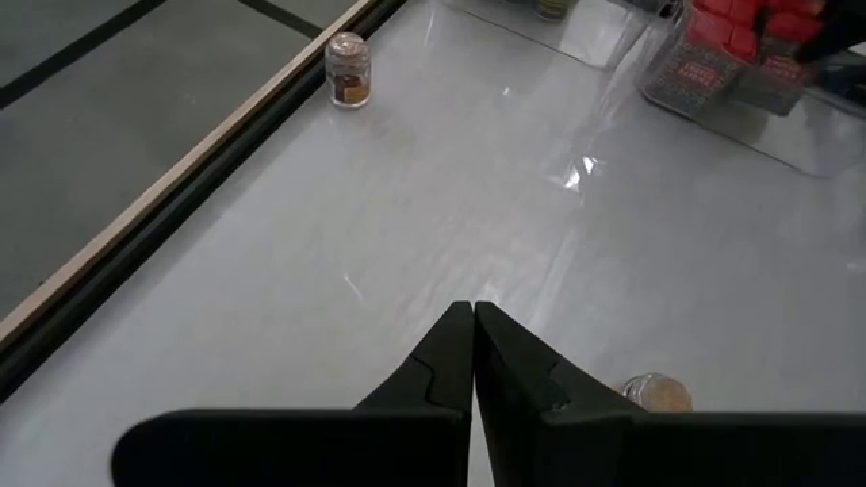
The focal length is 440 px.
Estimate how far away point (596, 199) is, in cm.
41.3
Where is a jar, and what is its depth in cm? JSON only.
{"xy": [347, 52], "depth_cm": 37.8}
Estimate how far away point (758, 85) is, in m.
0.425
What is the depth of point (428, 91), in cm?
44.8
